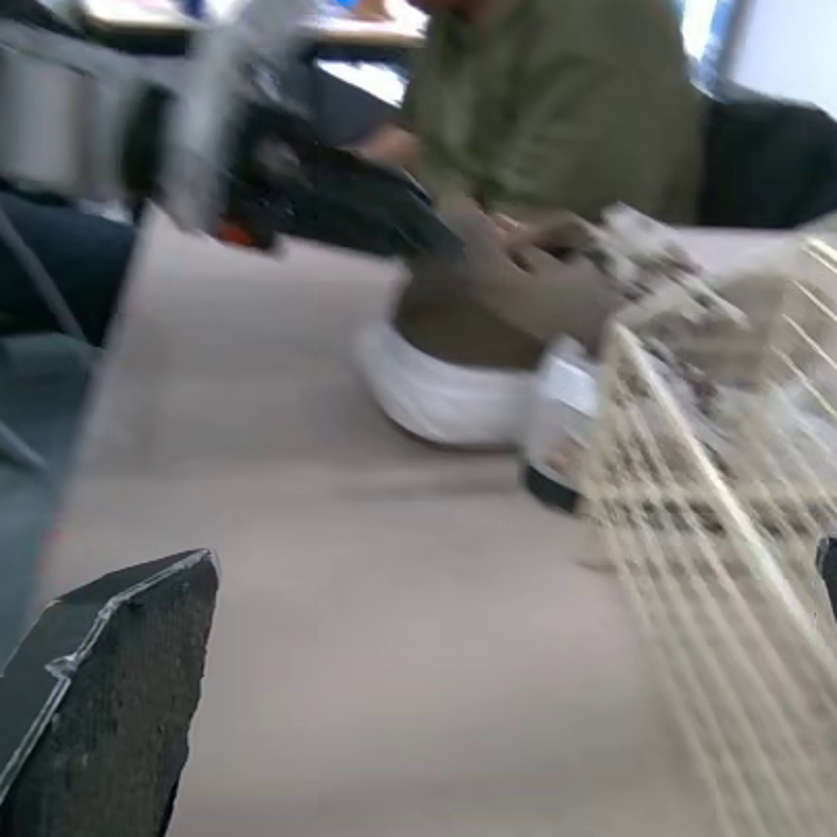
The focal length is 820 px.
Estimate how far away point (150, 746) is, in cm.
8.0
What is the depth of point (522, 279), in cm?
36.2
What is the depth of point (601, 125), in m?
0.839
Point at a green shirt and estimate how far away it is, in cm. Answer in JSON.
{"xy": [555, 104], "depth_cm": 83.0}
